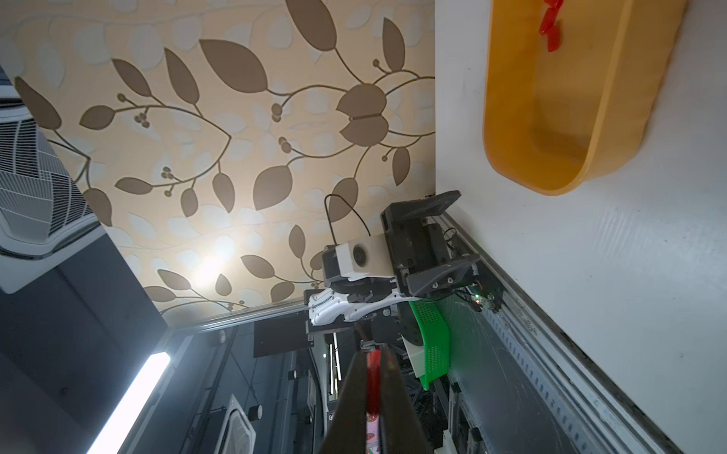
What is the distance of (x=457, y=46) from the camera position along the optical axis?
0.486m

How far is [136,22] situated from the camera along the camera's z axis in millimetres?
543

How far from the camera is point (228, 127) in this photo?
0.653 m

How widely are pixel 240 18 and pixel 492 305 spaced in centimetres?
79.0

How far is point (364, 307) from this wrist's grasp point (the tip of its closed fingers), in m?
0.529

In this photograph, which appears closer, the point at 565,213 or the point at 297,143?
the point at 565,213

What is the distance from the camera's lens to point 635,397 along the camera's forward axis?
0.896 feet

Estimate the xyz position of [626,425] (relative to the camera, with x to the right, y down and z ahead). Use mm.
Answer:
(289, 214, 285)

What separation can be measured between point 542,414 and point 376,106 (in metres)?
0.711

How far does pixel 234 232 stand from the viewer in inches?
30.52

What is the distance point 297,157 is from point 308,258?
320 mm

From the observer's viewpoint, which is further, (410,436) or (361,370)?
(361,370)

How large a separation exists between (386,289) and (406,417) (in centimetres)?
43.8

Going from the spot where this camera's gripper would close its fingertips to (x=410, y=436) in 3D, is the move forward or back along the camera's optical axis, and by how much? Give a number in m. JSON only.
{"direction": "back", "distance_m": 0.035}

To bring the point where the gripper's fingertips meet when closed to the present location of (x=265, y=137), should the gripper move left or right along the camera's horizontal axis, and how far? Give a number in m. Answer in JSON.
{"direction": "left", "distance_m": 0.277}

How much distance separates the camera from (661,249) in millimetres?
227

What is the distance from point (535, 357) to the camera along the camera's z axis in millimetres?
421

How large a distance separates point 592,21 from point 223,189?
789 mm

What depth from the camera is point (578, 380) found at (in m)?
0.344

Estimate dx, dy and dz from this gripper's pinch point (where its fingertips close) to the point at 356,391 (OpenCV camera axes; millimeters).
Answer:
(-4, -5, -21)

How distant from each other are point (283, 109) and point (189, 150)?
0.265 m

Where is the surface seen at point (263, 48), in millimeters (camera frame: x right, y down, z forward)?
(-250, -381, 597)

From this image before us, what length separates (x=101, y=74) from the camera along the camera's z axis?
1.873 ft

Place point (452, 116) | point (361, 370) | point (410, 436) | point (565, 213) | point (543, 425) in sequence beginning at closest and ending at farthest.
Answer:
point (410, 436), point (361, 370), point (565, 213), point (543, 425), point (452, 116)

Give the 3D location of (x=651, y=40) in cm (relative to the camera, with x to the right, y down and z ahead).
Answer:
(20.6, -12.4, 18.5)

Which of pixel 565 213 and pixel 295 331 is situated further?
pixel 295 331

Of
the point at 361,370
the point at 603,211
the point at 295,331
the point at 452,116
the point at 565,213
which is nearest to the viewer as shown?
the point at 361,370
